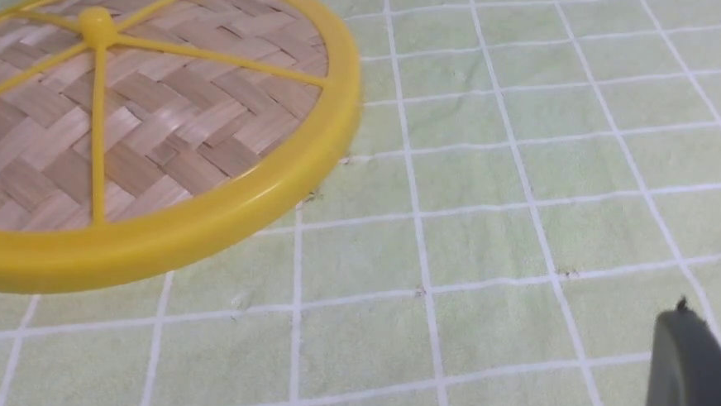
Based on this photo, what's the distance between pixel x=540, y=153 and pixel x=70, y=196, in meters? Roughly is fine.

Straight line: 0.19m.

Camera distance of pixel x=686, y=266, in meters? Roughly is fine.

I'd estimate 0.27m.

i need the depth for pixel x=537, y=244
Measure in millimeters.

It's 287mm away.

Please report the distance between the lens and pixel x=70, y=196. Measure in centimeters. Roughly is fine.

Looks like 30cm.

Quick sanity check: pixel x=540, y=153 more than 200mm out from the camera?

Yes

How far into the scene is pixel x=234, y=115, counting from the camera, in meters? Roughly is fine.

That's 0.32m.

